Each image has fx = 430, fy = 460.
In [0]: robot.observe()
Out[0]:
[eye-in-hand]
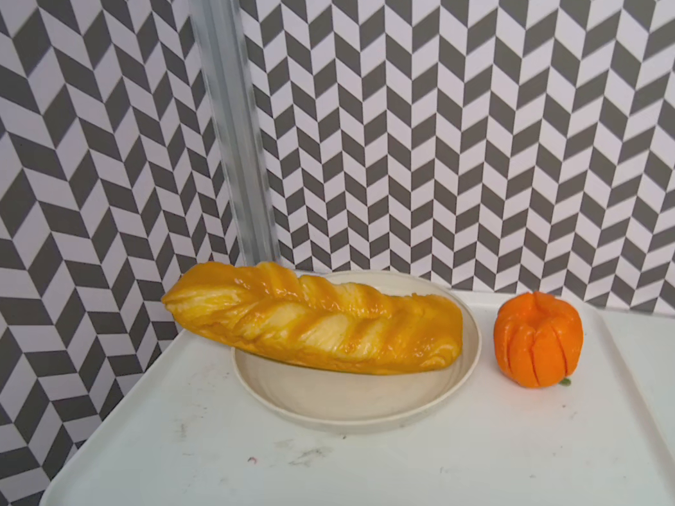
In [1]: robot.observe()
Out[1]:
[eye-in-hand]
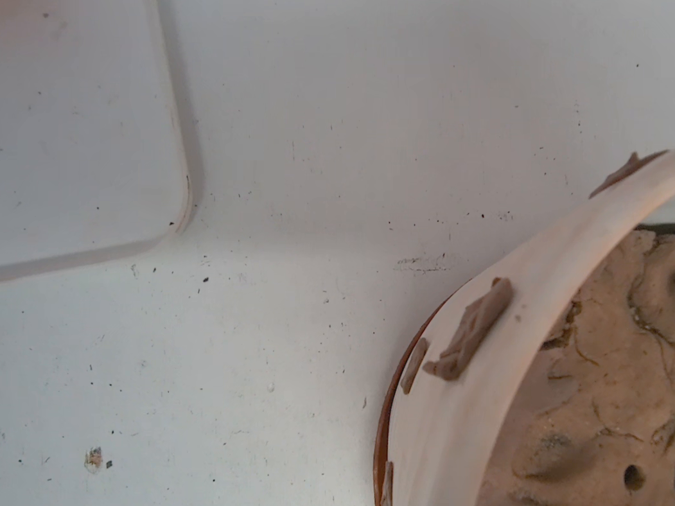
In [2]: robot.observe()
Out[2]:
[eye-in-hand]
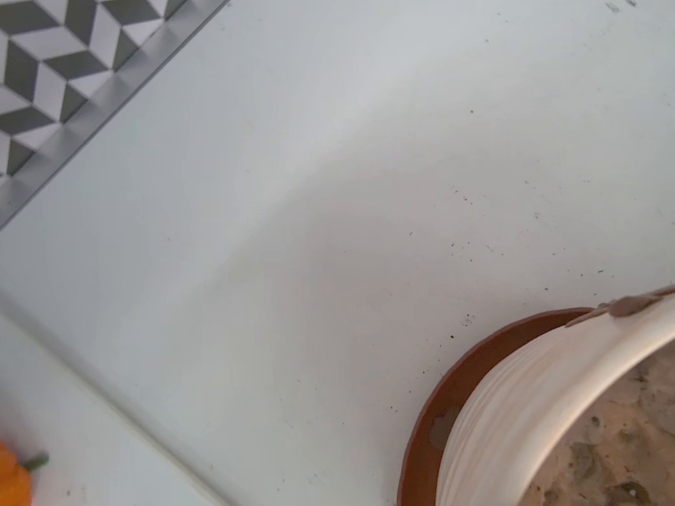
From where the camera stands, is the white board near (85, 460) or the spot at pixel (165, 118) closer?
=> the white board near (85, 460)
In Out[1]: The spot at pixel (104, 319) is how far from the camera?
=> 8.8 in
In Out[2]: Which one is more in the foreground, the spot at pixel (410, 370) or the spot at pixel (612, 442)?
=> the spot at pixel (612, 442)
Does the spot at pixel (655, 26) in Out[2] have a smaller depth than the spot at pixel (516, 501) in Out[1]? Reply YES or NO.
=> NO
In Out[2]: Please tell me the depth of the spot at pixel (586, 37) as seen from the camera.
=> 10.4 in
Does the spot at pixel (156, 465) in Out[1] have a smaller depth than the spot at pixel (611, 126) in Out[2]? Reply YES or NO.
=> YES
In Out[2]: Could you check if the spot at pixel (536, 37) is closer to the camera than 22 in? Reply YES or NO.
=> YES
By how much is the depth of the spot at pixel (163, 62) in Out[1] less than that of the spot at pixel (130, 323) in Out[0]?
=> 5.6 in
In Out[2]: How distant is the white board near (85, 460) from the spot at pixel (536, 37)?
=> 14.4 in
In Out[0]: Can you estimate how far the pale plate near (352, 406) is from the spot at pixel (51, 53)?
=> 11.7 in
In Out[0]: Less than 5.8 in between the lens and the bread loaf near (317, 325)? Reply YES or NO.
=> NO
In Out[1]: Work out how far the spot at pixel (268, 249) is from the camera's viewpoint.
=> 9.0 in
